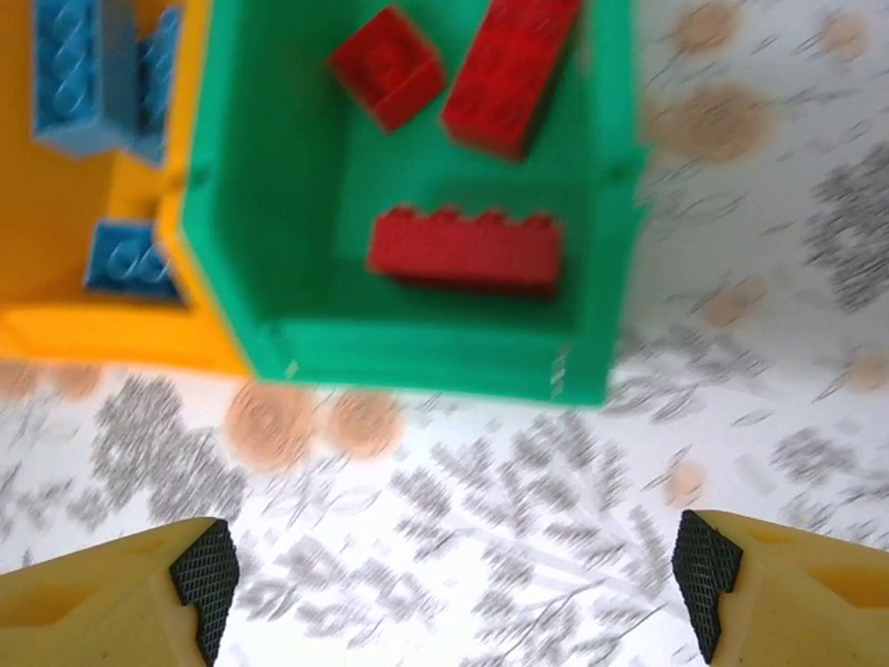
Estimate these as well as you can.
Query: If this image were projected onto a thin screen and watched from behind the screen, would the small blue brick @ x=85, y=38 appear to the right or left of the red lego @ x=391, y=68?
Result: right
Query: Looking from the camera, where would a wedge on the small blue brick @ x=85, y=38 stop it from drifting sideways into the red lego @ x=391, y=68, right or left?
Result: right
